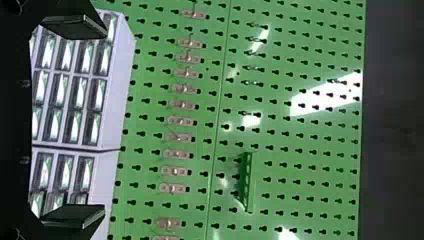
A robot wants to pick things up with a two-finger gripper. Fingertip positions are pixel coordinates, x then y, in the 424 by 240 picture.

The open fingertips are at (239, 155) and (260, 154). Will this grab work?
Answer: No

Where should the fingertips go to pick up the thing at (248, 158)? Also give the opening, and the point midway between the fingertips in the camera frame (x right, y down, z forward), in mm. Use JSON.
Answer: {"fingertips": [[237, 184], [260, 172]], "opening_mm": 75, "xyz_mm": [105, 162, 627]}

